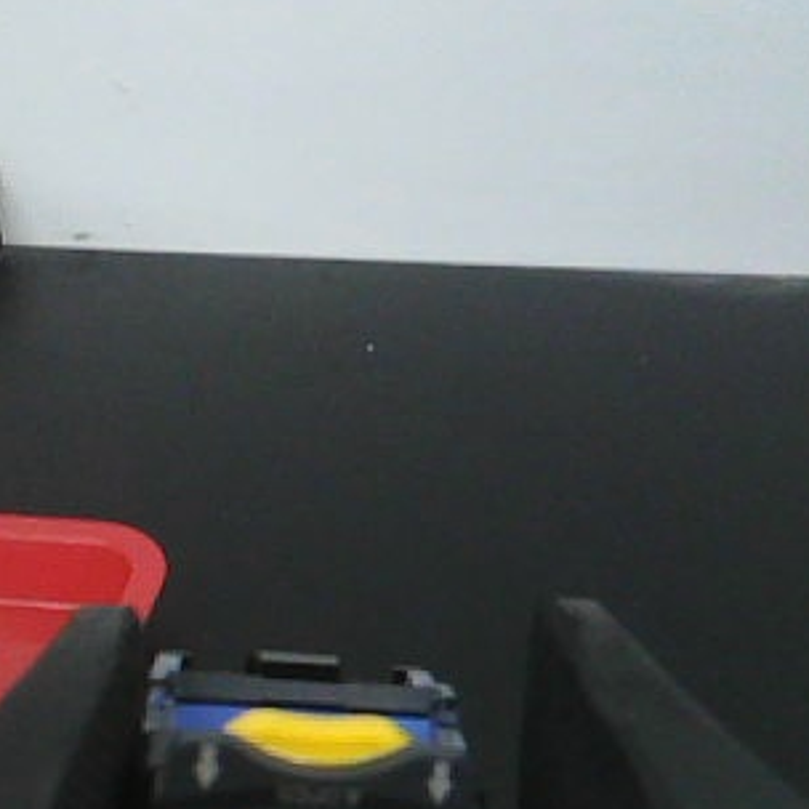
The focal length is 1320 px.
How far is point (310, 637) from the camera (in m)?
0.543
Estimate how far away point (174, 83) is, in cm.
84.6
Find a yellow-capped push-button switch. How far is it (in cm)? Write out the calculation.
Location: (291, 735)
Opposite edges: (227, 733), (410, 743)
Size in pixels = √((410 - 227)² + (743 - 733)²) = 183 px
True size ≈ 1.3 cm
Distance = focal length × true size / size in pixels = 1320 × 1.3 / 183 = 9.4 cm
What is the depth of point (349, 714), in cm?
10.7
